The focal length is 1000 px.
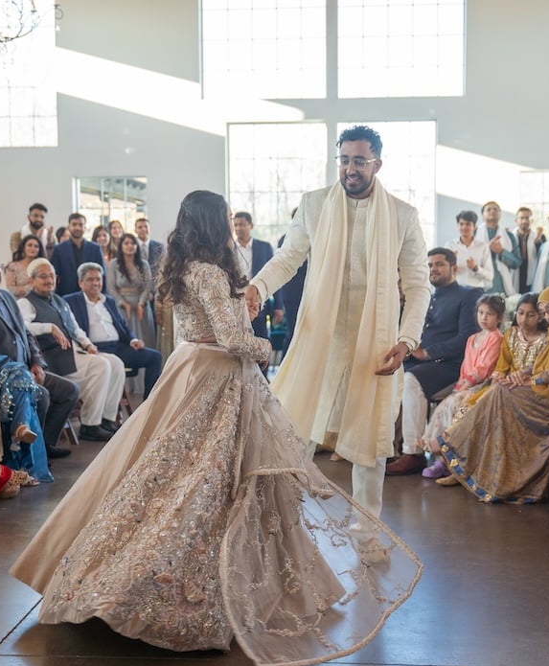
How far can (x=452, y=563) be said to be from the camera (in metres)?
4.00

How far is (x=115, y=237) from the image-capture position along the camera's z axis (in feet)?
35.0

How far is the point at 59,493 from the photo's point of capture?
5.24 m

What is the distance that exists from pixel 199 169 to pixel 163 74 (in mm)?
1231

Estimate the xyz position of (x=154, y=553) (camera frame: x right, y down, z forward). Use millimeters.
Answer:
(-347, 638, 2893)

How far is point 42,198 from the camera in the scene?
12.3 metres

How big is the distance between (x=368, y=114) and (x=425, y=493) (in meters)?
7.69

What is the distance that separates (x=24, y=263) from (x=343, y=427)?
15.3 feet

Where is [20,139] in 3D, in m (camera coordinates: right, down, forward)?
(-3.20, -2.44, 12.50)

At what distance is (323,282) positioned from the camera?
154 inches

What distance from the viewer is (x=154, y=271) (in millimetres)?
9556

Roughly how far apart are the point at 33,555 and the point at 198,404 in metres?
0.74

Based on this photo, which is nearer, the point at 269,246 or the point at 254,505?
the point at 254,505

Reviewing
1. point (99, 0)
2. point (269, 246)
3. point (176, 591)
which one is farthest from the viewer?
point (99, 0)

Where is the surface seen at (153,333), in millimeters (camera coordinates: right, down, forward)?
(-1113, 0, 9176)

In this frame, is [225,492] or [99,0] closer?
[225,492]

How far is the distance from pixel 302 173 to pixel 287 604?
9782mm

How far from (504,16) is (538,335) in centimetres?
744

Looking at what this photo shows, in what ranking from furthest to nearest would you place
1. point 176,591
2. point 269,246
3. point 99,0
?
point 99,0
point 269,246
point 176,591

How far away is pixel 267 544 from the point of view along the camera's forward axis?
314 centimetres

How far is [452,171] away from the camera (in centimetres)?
1198

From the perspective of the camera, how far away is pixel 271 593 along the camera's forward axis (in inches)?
121
